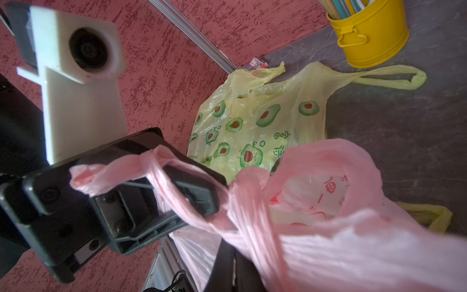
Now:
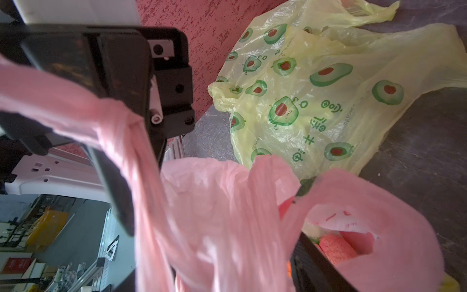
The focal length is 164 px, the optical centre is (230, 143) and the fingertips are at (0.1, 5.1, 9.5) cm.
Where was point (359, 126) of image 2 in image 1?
[307, 137]
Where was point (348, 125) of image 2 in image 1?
[300, 141]
